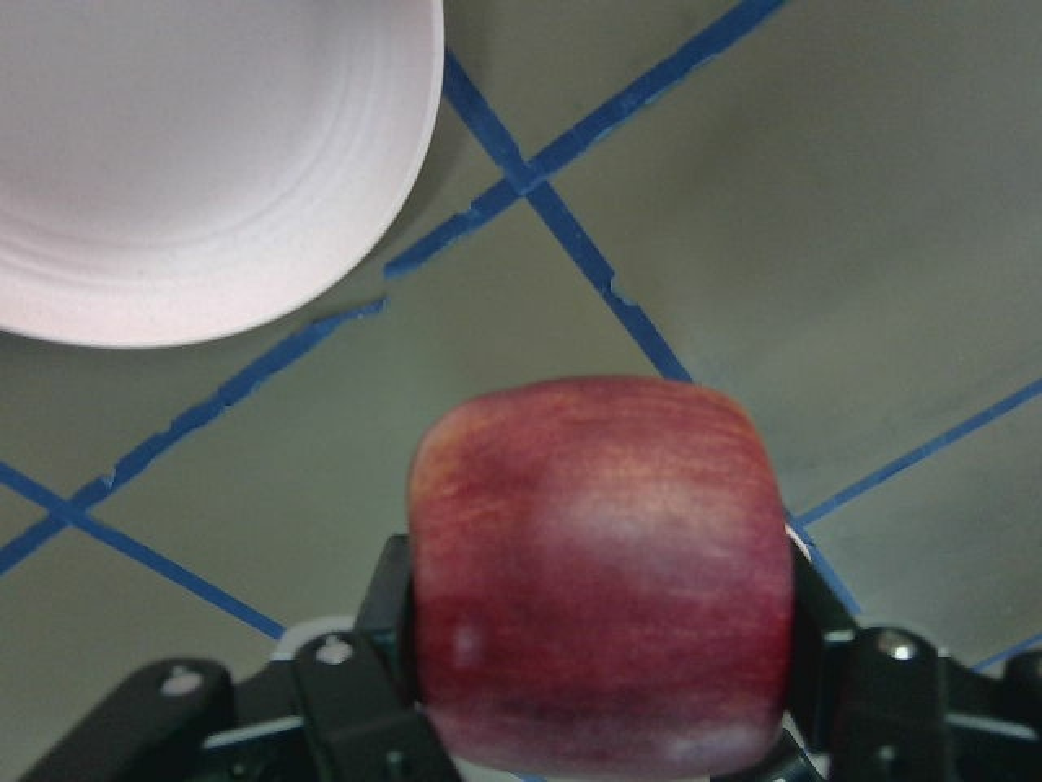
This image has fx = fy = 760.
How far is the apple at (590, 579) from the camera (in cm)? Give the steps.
Physical size ≈ 5.9 cm
Edges: (414, 588), (789, 570)
Apparent size = √((789 - 414)² + (588 - 570)²) = 375 px
Depth = focal length × physical size / apparent size = 760 × 5.9 / 375 = 12.0 cm
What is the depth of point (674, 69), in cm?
25.5
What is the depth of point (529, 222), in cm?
27.8
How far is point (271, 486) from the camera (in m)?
0.330
